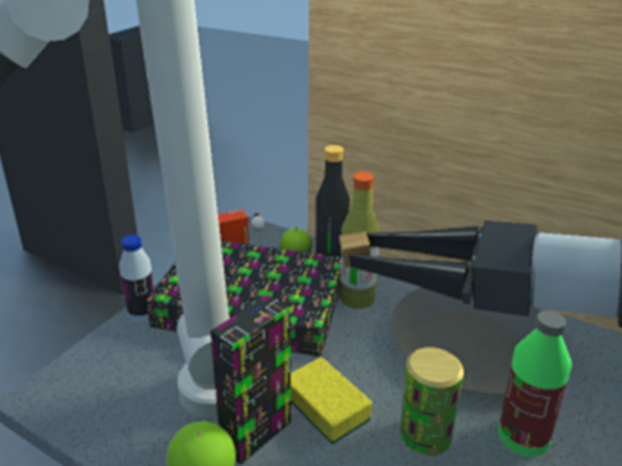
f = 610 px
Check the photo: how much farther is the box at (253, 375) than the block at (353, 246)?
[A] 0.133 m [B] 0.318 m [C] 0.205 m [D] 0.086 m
[A] 0.133 m
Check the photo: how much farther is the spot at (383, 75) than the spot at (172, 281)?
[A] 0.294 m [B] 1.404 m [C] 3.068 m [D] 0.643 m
[A] 0.294 m
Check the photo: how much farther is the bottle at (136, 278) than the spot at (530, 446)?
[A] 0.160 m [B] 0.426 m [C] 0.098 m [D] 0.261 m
[A] 0.160 m
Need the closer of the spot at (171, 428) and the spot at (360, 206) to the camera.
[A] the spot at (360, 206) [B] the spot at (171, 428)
[B] the spot at (171, 428)
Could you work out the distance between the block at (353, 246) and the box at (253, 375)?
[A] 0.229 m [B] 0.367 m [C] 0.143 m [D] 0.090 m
[A] 0.229 m
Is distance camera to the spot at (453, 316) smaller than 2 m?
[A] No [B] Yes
[B] Yes
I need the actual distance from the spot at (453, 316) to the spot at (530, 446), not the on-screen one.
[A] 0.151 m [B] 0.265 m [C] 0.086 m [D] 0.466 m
[B] 0.265 m
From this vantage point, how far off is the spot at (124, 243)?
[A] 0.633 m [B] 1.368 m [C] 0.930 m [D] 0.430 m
[C] 0.930 m
